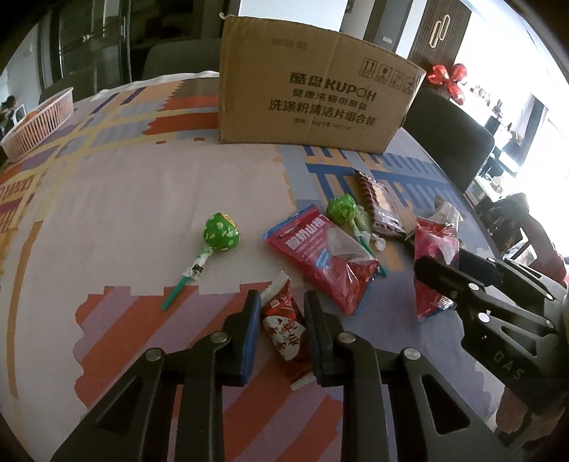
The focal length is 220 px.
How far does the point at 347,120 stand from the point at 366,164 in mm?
63

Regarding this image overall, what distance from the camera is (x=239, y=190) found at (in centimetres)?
18.6

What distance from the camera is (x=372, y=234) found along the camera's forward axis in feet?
0.575

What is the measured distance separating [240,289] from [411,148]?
39.0 centimetres

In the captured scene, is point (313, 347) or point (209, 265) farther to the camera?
point (209, 265)

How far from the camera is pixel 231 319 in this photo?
94 mm

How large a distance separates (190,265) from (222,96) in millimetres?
162

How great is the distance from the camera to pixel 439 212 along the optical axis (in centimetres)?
19.5

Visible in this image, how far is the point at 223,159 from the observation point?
0.687 ft

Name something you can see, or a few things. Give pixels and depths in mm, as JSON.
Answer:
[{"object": "small red-and-white candy packet", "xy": [285, 320], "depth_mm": 112}]

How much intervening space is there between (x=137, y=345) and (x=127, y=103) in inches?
18.15

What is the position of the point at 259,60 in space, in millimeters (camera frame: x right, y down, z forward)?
(-20, -164, 147)

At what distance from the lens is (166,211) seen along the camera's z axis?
16.1 cm

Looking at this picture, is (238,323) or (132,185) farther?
(132,185)

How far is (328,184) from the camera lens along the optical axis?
0.695 feet

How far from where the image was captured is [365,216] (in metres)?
0.179

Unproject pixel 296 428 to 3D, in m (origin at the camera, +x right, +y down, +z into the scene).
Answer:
(0.008, 0.107, 0.091)

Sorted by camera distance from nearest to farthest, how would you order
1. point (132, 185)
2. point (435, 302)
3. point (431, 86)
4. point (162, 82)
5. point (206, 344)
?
1. point (206, 344)
2. point (435, 302)
3. point (132, 185)
4. point (162, 82)
5. point (431, 86)
